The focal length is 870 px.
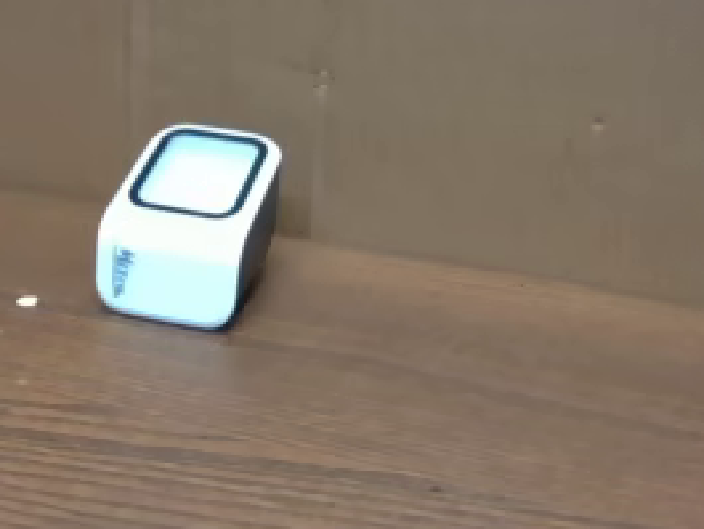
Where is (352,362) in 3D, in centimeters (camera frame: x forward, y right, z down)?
(50.5, 0.0, 5.8)

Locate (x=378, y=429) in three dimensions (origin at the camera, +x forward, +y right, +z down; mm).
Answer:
(445, 13, 85)

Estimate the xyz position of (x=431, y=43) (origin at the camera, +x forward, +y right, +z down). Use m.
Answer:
(0.595, 0.054, -0.151)

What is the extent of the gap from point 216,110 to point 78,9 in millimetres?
128

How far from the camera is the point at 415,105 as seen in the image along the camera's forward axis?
2.012ft

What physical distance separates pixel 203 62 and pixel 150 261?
19.5cm

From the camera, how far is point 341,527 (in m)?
0.374

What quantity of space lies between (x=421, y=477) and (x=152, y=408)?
0.142 meters

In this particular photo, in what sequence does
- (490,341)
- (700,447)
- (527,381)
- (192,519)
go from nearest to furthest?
(192,519) → (700,447) → (527,381) → (490,341)

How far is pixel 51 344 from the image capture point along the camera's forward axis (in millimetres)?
487

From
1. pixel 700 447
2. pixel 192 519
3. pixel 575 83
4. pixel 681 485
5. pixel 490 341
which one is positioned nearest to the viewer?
pixel 192 519

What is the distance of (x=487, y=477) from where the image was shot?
1.366 ft

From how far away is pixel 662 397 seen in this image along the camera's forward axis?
0.502 metres

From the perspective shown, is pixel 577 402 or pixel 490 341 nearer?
pixel 577 402

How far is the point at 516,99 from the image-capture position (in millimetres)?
597

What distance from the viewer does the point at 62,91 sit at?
0.669 meters

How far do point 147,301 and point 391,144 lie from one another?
217mm

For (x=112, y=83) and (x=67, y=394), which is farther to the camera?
(x=112, y=83)

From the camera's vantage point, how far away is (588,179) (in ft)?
1.991

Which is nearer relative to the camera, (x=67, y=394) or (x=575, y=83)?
(x=67, y=394)

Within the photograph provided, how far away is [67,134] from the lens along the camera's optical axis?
68.1 centimetres

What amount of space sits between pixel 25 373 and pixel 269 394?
13.2 centimetres

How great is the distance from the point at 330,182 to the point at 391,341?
16.7cm
